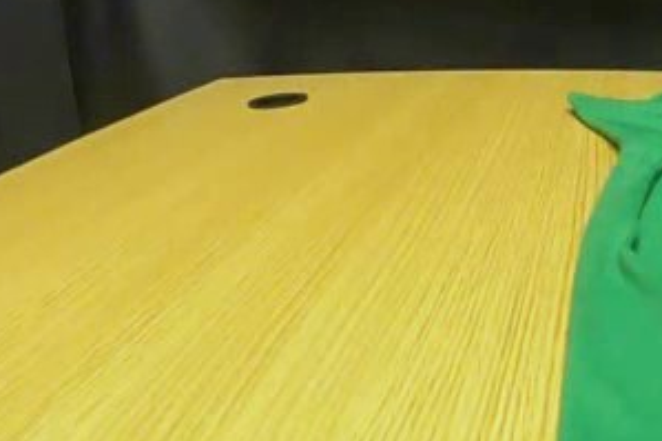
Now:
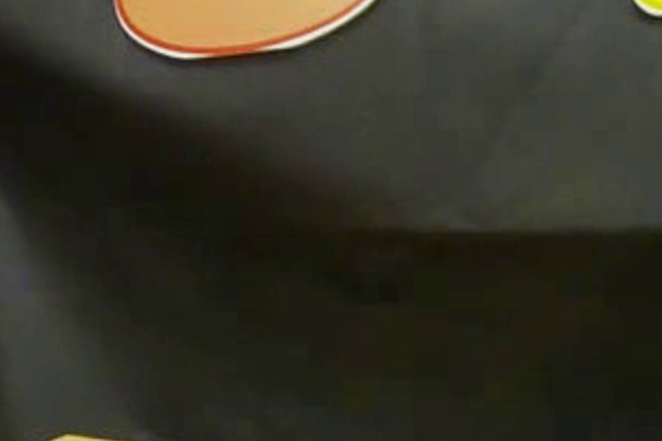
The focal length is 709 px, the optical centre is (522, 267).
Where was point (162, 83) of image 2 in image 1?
out of view
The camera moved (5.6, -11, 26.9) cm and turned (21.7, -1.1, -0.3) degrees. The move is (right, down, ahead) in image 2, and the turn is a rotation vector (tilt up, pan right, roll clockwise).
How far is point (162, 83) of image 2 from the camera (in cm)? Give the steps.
Same point in image 1: out of view, so can't triangulate
Depth ~ 51.7 cm
